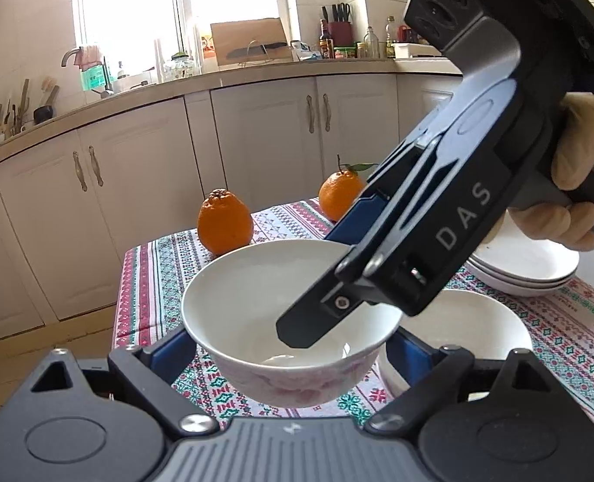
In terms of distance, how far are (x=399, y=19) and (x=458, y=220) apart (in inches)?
66.14

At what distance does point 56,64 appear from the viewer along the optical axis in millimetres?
1004

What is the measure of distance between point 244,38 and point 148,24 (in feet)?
1.644

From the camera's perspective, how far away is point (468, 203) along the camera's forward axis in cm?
7.6

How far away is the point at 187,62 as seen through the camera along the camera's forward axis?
3.988ft

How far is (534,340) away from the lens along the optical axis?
0.827 feet

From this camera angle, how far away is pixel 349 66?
3.459 ft

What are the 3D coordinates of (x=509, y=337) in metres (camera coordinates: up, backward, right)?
(-0.069, -0.191, 0.155)

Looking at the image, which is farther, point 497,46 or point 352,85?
point 352,85

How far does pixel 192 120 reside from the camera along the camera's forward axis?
0.975m

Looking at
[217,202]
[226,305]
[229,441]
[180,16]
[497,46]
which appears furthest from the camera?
[180,16]

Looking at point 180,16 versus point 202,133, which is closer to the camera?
point 202,133

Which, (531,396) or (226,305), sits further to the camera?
(226,305)

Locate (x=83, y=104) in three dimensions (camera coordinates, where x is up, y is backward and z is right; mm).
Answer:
(631, -1141, -964)

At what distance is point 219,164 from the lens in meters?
1.076

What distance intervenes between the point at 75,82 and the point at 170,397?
161.2 cm

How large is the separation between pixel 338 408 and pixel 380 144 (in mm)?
1224

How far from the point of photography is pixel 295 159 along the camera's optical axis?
1.178 meters

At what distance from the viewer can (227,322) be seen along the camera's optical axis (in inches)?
6.50

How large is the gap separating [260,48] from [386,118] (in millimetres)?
668

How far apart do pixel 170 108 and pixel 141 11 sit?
82.0cm

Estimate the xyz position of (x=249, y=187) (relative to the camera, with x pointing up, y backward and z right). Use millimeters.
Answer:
(196, -1153, -173)

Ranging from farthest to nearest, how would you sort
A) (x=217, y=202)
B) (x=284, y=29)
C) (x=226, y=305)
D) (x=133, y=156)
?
(x=284, y=29) > (x=133, y=156) > (x=217, y=202) > (x=226, y=305)
